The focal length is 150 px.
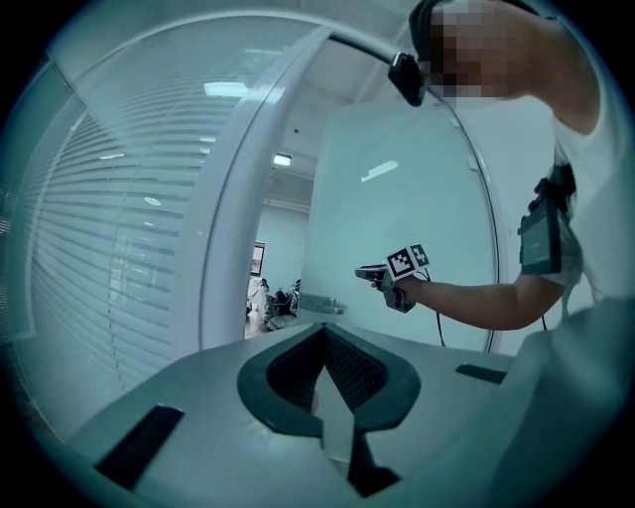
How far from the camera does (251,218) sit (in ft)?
0.737

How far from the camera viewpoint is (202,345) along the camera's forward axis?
0.593 feet

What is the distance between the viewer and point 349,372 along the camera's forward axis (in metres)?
0.075

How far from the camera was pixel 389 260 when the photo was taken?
337 mm

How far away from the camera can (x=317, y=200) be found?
2.728 feet

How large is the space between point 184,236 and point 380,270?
42.9 cm

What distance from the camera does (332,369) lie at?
92 millimetres

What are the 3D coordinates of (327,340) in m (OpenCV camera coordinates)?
(0.007, 0.062, 0.096)

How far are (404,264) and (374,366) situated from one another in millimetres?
309

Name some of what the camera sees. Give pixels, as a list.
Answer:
- handle (320, 304)

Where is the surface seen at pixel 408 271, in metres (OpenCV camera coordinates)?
(0.203, 0.044, 0.308)

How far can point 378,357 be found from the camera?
0.061 meters

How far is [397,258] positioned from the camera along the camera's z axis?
1.077 ft
